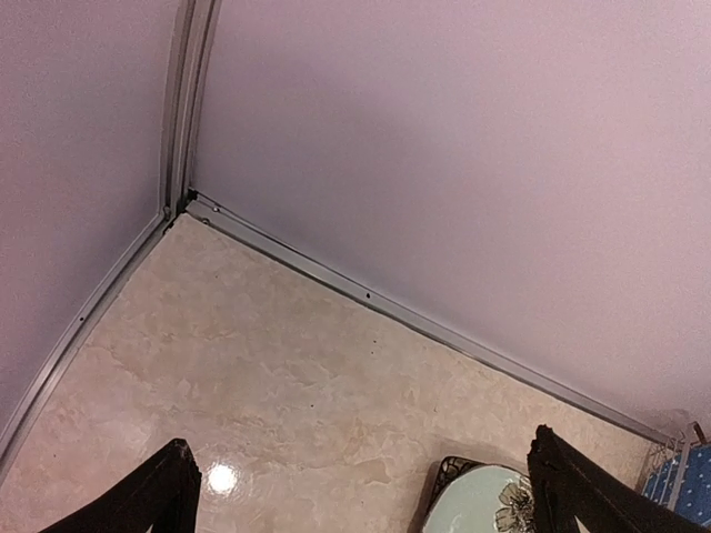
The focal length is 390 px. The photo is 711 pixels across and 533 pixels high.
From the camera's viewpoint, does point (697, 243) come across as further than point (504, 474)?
No

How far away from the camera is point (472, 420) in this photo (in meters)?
0.459

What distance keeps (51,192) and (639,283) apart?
1.993ft

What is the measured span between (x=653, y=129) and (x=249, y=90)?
393mm

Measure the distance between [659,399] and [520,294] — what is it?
39.7 centimetres

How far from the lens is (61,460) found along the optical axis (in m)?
0.260

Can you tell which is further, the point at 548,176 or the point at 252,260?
the point at 252,260

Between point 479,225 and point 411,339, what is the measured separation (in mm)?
174

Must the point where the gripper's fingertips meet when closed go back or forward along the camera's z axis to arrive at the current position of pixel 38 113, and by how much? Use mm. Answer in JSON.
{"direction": "forward", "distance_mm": 100}

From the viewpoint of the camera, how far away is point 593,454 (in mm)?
503

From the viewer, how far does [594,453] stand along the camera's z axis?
0.505 metres

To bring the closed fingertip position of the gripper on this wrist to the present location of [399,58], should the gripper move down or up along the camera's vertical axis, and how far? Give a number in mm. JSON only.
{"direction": "up", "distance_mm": 230}

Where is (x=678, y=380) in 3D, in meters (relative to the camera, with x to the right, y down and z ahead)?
(0.533, 0.187, 0.478)

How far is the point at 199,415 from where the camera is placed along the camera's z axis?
34.4cm

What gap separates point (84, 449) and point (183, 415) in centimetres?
10.8

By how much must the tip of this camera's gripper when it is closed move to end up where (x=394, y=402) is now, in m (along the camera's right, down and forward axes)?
(0.043, 0.105, 0.340)

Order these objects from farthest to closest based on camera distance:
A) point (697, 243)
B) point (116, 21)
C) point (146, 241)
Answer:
1. point (146, 241)
2. point (697, 243)
3. point (116, 21)

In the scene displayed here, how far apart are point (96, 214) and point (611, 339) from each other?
2.142ft

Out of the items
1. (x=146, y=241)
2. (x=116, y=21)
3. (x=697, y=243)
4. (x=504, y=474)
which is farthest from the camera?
(x=146, y=241)

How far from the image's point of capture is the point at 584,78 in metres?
0.261

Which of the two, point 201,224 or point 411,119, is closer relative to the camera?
point 411,119

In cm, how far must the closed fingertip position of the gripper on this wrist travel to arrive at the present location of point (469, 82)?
30.7

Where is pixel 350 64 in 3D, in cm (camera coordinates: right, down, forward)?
(-0.5, -18.1, 32.0)

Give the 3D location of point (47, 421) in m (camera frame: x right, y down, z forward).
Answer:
(-0.295, 0.147, 0.272)

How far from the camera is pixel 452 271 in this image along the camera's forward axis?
467mm

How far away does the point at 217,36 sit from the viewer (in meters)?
0.326

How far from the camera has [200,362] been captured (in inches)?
14.75
